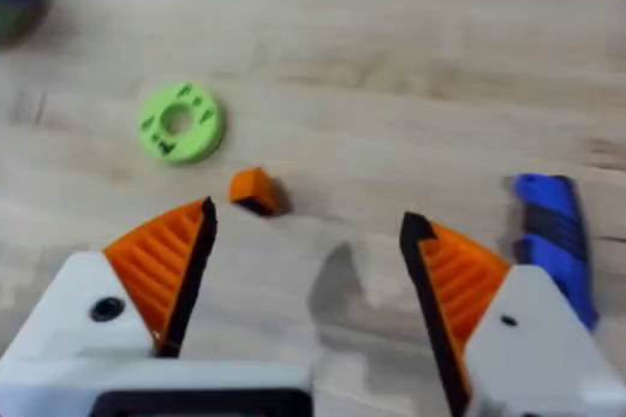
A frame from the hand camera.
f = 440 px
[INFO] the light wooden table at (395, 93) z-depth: 426 mm
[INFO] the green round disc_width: 92 mm
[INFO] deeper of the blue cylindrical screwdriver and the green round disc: the green round disc
